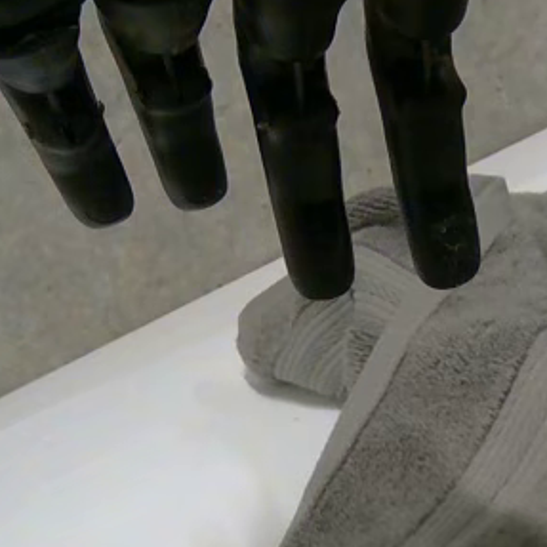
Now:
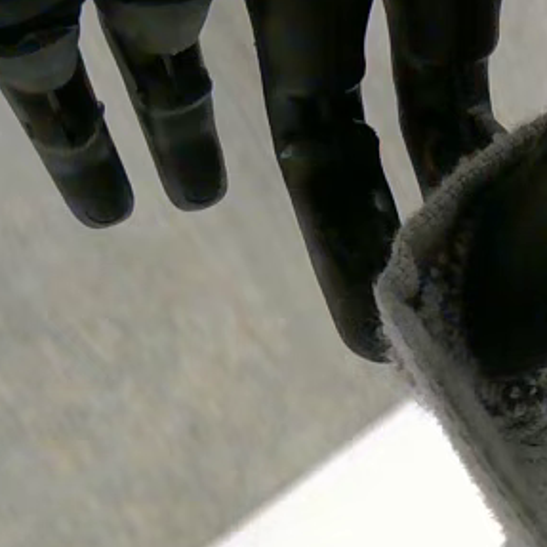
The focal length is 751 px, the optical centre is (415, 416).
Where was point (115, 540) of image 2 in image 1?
[97, 274]
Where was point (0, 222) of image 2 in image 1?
out of view
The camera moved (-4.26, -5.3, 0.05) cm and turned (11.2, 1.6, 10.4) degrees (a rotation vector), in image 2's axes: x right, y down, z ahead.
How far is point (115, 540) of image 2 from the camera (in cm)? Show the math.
Match in image 1: (97, 274)
Lens distortion: small
Corrected for the turn = (97, 274) rotated by (-11.2, -1.6, -10.4) degrees = (68, 482)
Parallax in y = 482 - 540 = -58 px
Pixels from centre = 482 - 416 = 66 px
Depth = (focal length * move down - pixels from centre * move ahead) / parallax = (751 * (-5.3) - 66 * 0.05) / (-58) = (-3980.3 - 3.3) / (-58) = -3983.6 / (-58) = 68.7 cm
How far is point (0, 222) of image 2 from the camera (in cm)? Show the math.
Match in image 1: out of view, so can't triangulate
Depth by eye ~ 61.2 cm
